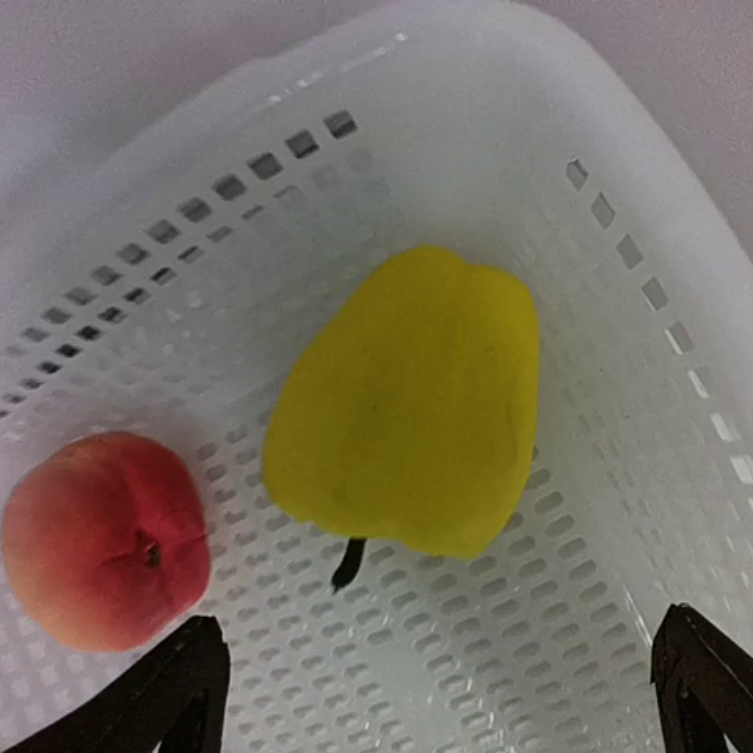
If the robot pushed the yellow pepper at (x=407, y=405) sideways toward the peach, would it push to the left or right, as seen by the camera?
Answer:
Left.
If a vertical line swept across the image from left to right, which would it hit last: the yellow pepper at (x=407, y=405) or the peach?
Answer:
The yellow pepper.
If the picture were mirrored top-to-bottom, would the peach then sit nearer the top edge than the yellow pepper at (x=407, y=405)?
Answer:
Yes.
